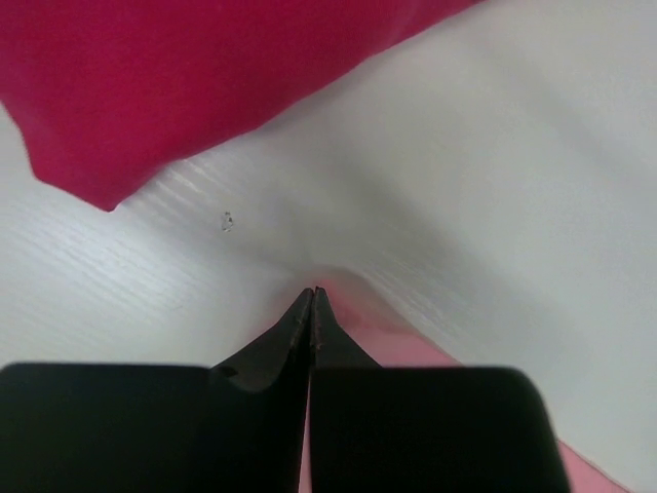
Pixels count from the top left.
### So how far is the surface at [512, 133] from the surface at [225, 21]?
~10.9cm

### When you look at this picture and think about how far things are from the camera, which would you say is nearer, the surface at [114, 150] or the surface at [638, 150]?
the surface at [114, 150]

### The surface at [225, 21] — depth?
~10.8cm

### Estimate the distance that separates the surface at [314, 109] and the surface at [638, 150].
~13.2cm

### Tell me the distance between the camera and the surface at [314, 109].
~14.1cm

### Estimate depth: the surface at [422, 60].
~14.0cm

